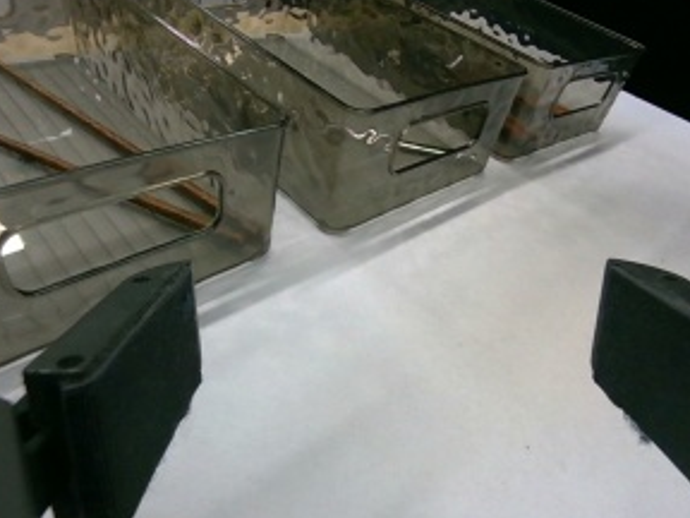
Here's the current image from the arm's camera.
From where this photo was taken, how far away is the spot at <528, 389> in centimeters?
The spot at <528, 389> is at a depth of 23.3 cm.
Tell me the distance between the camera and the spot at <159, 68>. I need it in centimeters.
The spot at <159, 68> sits 29.1 cm from the camera.
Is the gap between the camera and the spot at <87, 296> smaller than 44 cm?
Yes.
